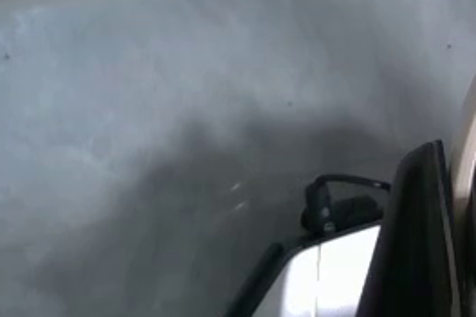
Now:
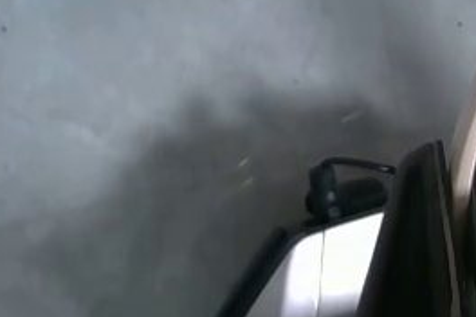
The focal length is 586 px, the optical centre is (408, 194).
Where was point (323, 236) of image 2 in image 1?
[319, 250]
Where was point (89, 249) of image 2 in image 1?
[88, 270]
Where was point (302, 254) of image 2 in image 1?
[298, 267]
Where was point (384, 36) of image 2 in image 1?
[376, 60]
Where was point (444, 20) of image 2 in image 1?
[434, 43]
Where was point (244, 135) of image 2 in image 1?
[240, 157]
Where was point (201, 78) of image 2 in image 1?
[198, 102]
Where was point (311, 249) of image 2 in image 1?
[307, 262]
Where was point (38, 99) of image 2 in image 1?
[39, 124]
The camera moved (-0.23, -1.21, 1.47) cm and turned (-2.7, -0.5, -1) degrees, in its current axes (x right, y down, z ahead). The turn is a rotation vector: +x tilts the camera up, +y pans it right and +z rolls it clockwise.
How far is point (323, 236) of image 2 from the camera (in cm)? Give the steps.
Same point in image 1: (319, 250)
Lens distortion: small
Corrected for the turn = (319, 250) rotated by (2.7, 0.5, 1) degrees = (324, 221)
Disparity in y = 221 - 236 = -15 px
Pixels from centre = 221 - 194 = 27 px
Depth = (focal length × move down - pixels from centre × move ahead) / disparity = (586 × (-1.21) - 27 × 1.47) / (-15) = (-709.06 - 39.69) / (-15) = -748.75 / (-15) = 49.9 cm
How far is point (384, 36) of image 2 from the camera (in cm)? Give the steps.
Same point in image 1: (376, 60)
Lens distortion: small
Corrected for the turn = (376, 60) rotated by (2.7, 0.5, 1) degrees = (383, 30)
Disparity in y = 30 - 36 = -6 px, too small to triangulate
Depth ≈ 75.2 cm
